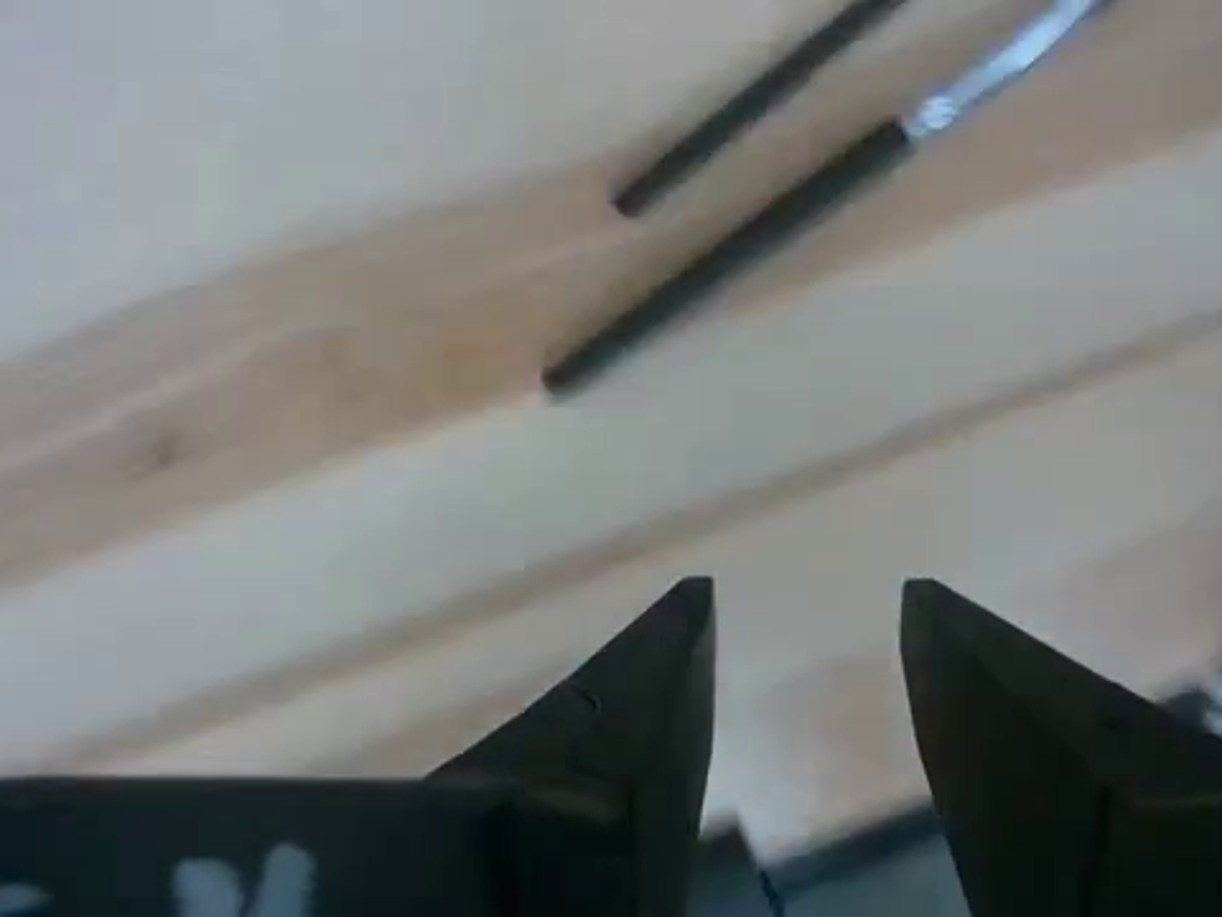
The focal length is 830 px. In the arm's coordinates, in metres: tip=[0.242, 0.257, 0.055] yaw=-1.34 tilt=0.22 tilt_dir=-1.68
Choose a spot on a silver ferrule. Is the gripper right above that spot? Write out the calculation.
Silver ferrule: pixel (945, 105)
Spot straight below the gripper: (719, 430)
Offset right in the picture ≈ 0.042 m
Offset up in the picture ≈ 0.059 m
Picture right, in the arm's axes = (cos(yaw), sin(yaw)) = (cos(-1.34), sin(-1.34)) = (0.229, -0.973)
Picture up, in the arm's axes = (-sin(yaw), cos(yaw)) = (0.973, 0.229)
Move = offset right × picture right + offset up × picture up = 0.042 × (0.229, -0.973) + 0.059 × (0.973, 0.229) = (0.067, -0.027) m
New position = tip + move = (0.242, 0.257) + (0.067, -0.027) = (0.309, 0.230) m
Length of the move = √(0.067² + (-0.027)²) = 0.072 m
Lined up (within 0.02 m)? 0.072 ≥ 0.02, so no
